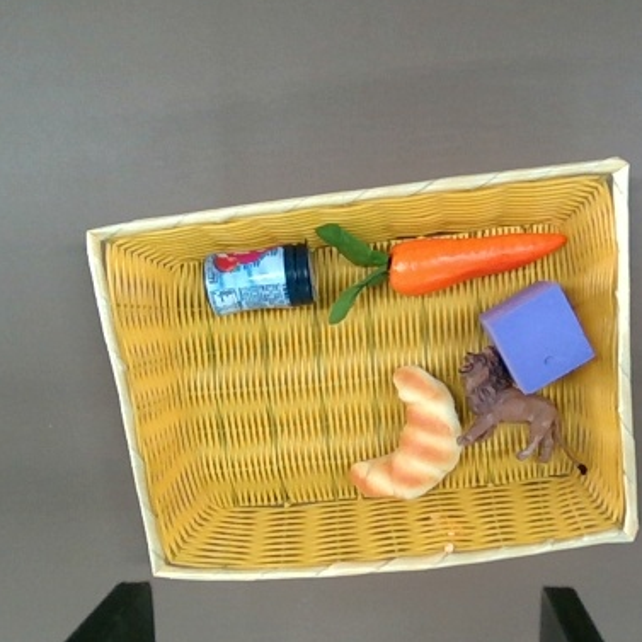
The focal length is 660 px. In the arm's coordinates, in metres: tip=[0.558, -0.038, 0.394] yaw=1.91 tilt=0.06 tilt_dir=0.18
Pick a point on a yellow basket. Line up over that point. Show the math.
Yellow basket: at (242, 428)
Going straight down, the gripper lands at: (384, 350)
Offset right in the picture ~ -0.121 m
Offset up in the picture ~ -0.067 m
Picture right, in the arm's axes = (cos(yaw), sin(yaw)) = (cos(1.91), sin(1.91)) = (-0.333, 0.943)
Picture up, in the arm's axes = (-sin(yaw), cos(yaw)) = (-0.943, -0.333)
Move = offset right * picture right + offset up * picture up = -0.121 * (-0.333, 0.943) + (-0.067) * (-0.943, -0.333) = (0.103, -0.092) m
New position = tip + move = (0.558, -0.038) + (0.103, -0.092) = (0.661, -0.130) m
Length of the move = sqrt(0.103**2 + (-0.092)**2) = 0.138 m
Lined up before moving (within 0.02 m)? 0.138 >= 0.02, so no
